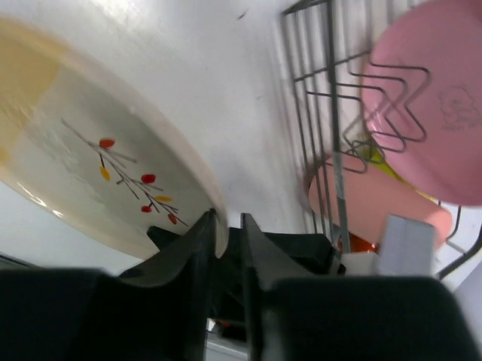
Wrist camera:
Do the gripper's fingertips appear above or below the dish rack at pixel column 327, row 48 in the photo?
The gripper's fingertips appear below the dish rack at pixel column 327, row 48 in the photo.
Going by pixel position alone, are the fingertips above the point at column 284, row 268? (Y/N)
Y.
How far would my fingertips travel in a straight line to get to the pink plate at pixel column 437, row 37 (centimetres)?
The pink plate at pixel column 437, row 37 is 25.4 cm away.
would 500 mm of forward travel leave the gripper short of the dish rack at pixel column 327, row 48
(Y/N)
N
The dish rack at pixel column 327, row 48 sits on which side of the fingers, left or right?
Going by the photo, right.
